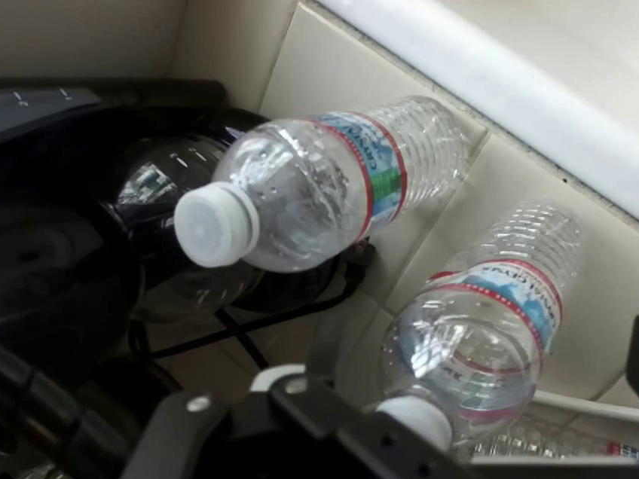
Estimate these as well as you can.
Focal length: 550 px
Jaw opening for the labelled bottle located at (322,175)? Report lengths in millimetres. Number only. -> 57
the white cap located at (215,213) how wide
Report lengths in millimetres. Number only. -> 31
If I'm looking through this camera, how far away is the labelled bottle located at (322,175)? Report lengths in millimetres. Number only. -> 216
